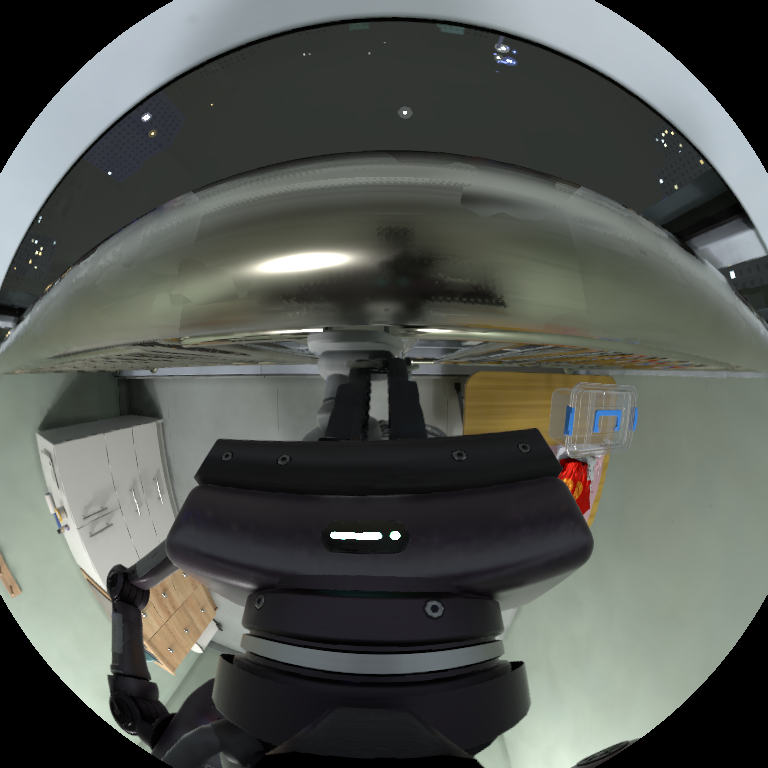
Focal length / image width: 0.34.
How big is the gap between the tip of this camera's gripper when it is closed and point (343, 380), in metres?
0.03

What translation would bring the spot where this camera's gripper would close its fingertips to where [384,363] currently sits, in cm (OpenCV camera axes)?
(0.3, -0.5, -0.7)

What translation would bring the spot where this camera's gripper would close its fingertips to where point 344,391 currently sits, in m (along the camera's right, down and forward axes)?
(-0.016, 0.011, -0.038)

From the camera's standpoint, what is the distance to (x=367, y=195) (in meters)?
0.05

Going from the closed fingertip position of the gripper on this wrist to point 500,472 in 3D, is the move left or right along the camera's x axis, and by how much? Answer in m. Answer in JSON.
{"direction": "right", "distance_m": 0.034}

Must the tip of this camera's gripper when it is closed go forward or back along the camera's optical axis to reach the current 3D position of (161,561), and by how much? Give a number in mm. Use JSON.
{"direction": "forward", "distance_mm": 129}

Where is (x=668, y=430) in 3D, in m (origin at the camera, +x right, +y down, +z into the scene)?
(0.933, 0.152, 0.490)

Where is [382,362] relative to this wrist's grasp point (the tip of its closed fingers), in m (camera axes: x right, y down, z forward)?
(0.002, -0.006, -0.007)

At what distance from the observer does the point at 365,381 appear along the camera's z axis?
0.14 m

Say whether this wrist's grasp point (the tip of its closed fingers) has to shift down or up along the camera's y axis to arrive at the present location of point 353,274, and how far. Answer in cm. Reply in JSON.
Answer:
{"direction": "up", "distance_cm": 1.7}

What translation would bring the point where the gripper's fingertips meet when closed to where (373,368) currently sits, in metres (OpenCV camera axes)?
(-0.003, -0.002, -0.007)

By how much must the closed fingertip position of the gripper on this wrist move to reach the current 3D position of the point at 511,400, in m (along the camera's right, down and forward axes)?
(0.364, 0.054, 0.524)

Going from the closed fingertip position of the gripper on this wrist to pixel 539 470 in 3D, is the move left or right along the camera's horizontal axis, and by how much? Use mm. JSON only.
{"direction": "right", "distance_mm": 46}

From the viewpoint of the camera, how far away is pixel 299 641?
2.7cm

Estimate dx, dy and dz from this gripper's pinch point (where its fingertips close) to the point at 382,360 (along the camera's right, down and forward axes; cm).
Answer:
(0.2, -0.7, -0.7)

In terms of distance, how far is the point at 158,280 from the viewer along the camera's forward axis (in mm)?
53

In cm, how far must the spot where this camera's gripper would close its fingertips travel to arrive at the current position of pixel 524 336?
14.2
